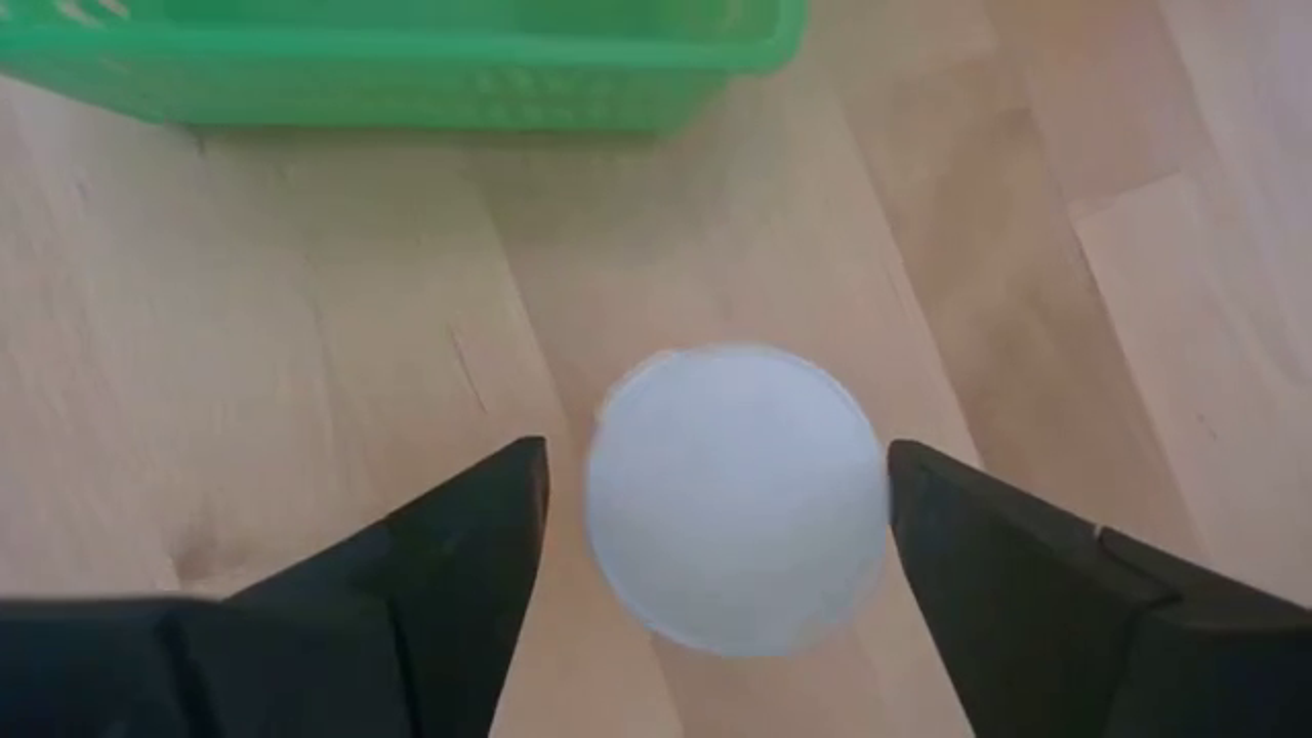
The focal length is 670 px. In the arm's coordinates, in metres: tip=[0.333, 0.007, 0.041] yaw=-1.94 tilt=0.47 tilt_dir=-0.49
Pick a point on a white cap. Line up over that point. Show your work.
White cap: at (734, 460)
Where the gripper would land: (715, 481)
Error right in the picture ≈ 0.000 m
Error up in the picture ≈ 0.004 m
Picture right, in the arm's axes = (cos(yaw), sin(yaw)) = (cos(-1.94), sin(-1.94)) = (-0.361, -0.933)
Picture up, in the arm's axes = (-sin(yaw), cos(yaw)) = (0.933, -0.361)
Move = error right × picture right + error up × picture up = 0.000 × (-0.361, -0.933) + 0.004 × (0.933, -0.361) = (0.004, -0.001) m
New position = tip + move = (0.333, 0.007) + (0.004, -0.001) = (0.337, 0.006) m
Distance to move = √(0.004² + (-0.001)²) = 0.004 m
Lined up already (within 0.02 m)? 0.004 < 0.02, so yes
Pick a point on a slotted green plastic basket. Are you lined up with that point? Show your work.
Slotted green plastic basket: at (503, 64)
Where the gripper would land: (715, 481)
Error right in the picture ≈ -0.035 m
Error up in the picture ≈ 0.068 m
Picture right, in the arm's axes = (cos(yaw), sin(yaw)) = (cos(-1.94), sin(-1.94)) = (-0.361, -0.933)
Picture up, in the arm's axes = (-sin(yaw), cos(yaw)) = (0.933, -0.361)
Move = error right × picture right + error up × picture up = -0.035 × (-0.361, -0.933) + 0.068 × (0.933, -0.361) = (0.076, 0.008) m
New position = tip + move = (0.333, 0.007) + (0.076, 0.008) = (0.409, 0.015) m
Distance to move = √(0.076² + 0.008²) = 0.076 m
Lined up (within 0.02 m)? 0.076 ≥ 0.02, so no
